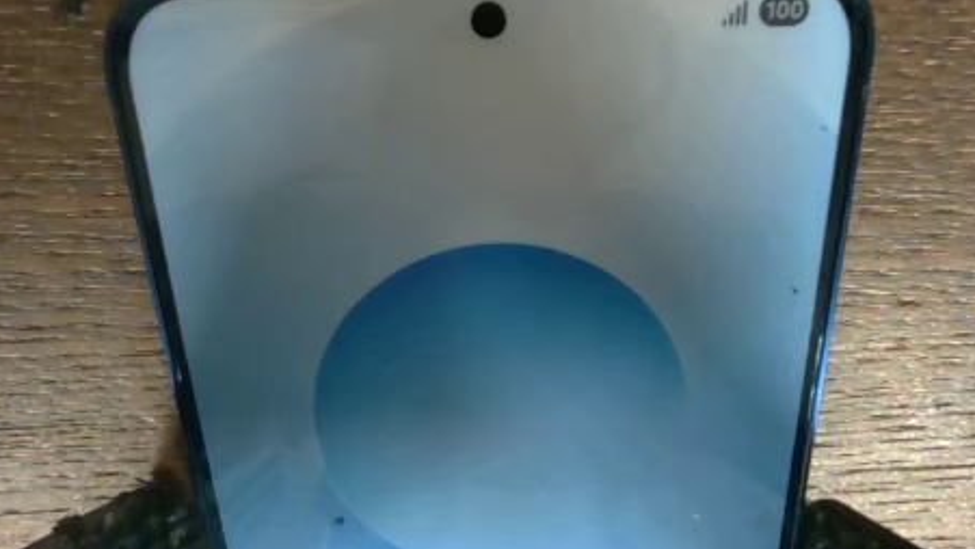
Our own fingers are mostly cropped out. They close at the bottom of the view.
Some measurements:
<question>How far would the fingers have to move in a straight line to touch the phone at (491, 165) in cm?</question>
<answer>5.1 cm</answer>
